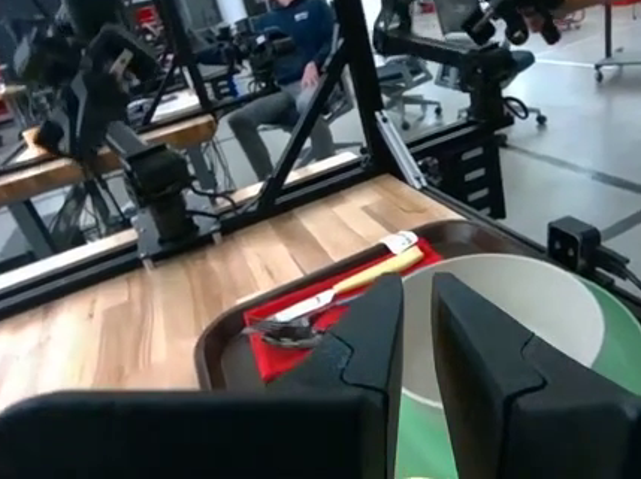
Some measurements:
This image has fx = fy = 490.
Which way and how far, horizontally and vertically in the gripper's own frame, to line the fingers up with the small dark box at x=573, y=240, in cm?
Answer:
18.0 to the right, then 13.2 down
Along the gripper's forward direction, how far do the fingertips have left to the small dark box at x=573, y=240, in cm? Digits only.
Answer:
34.3
